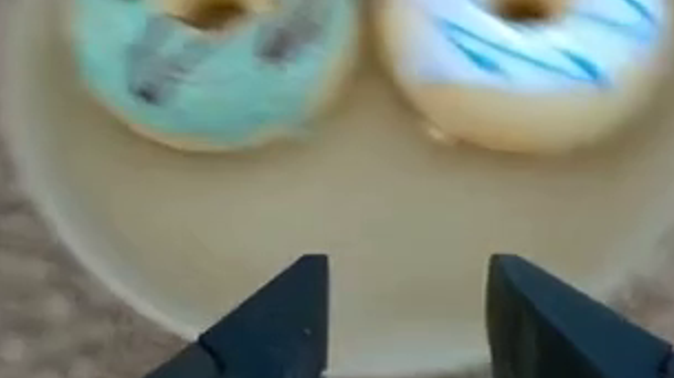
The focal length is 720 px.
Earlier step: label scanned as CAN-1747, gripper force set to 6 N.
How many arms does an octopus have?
An octopus has eight arms.
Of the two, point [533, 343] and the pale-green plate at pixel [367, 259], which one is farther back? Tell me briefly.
The farther one is the pale-green plate at pixel [367, 259].
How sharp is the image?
Soft and blurry
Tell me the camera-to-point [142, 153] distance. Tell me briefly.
I'd estimate 20.5 cm.
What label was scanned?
The scanned label was CAN-1747.
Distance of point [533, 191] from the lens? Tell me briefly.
Point [533, 191] sits about 20.5 cm away.
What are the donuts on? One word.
Plate
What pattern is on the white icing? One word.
Stripes
